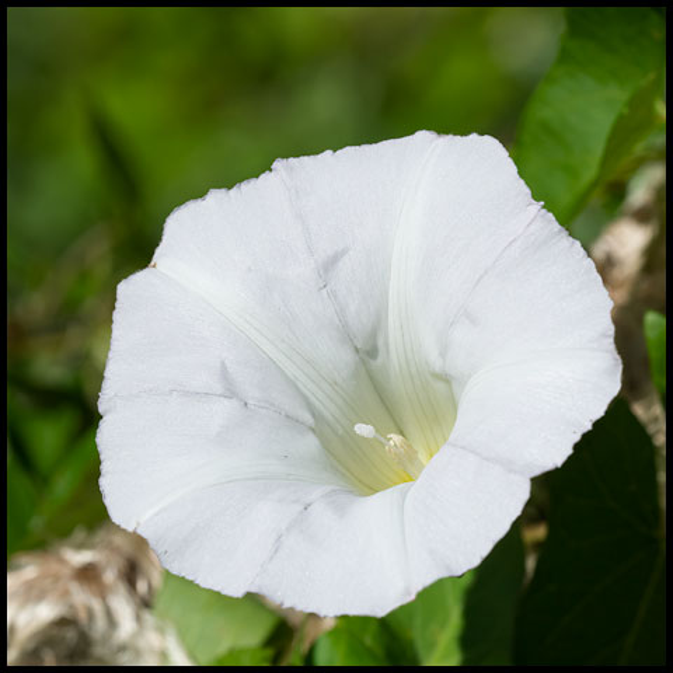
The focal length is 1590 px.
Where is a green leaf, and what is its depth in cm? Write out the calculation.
Location: (599, 557)
Endpoints: (582, 663), (624, 403)
Span in the image = sqrt((624 - 582)**2 + (663 - 403)**2) = 263 px
Real span ~ 2.9 cm
Depth = focal length * real span / span in the image = 1590 * 2.9 / 263 = 17.5 cm
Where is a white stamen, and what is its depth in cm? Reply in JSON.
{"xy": [394, 449], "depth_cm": 16.5}
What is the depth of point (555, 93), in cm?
18.4
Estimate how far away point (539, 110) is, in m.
0.183
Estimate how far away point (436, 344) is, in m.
0.160
